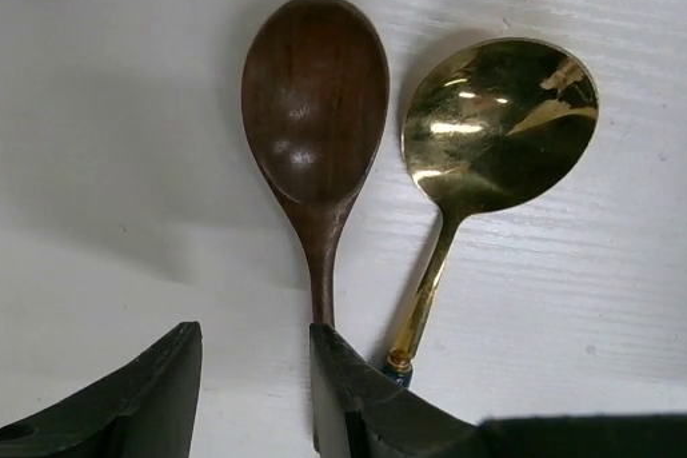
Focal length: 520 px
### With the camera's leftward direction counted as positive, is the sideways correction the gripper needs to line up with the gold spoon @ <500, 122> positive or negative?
Negative

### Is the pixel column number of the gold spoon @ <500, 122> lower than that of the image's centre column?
No

